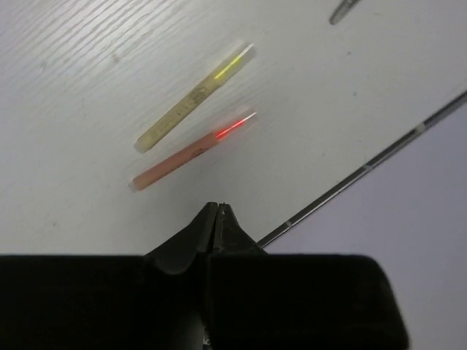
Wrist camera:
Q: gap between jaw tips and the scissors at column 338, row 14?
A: 7.6 inches.
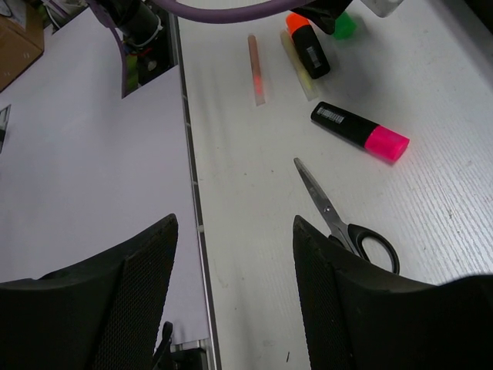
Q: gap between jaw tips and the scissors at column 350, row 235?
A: 6.8 inches.
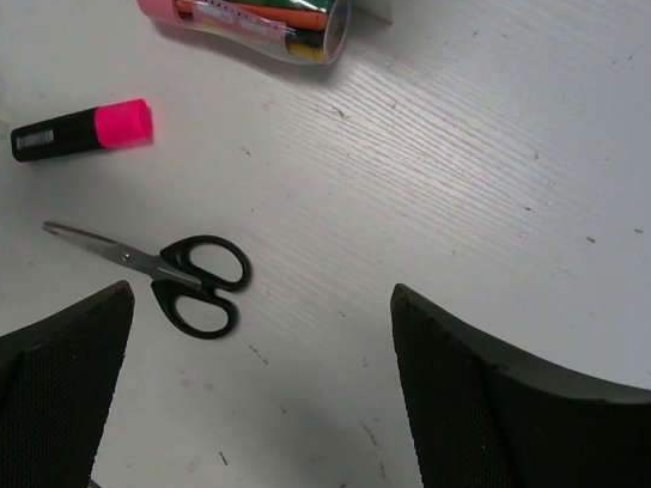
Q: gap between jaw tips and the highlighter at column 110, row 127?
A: 8.0 inches.
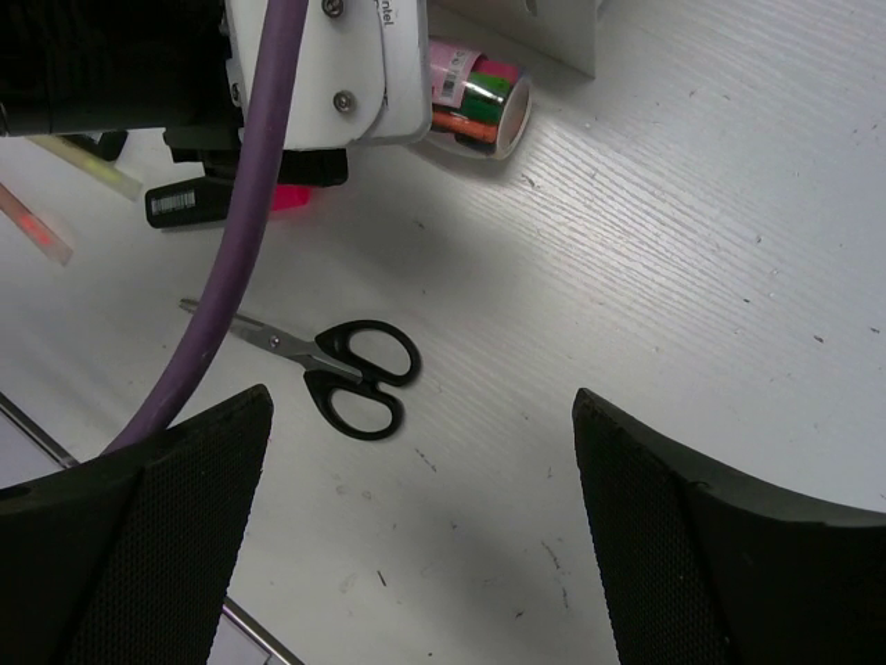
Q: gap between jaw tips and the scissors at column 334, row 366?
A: 6.2 inches.
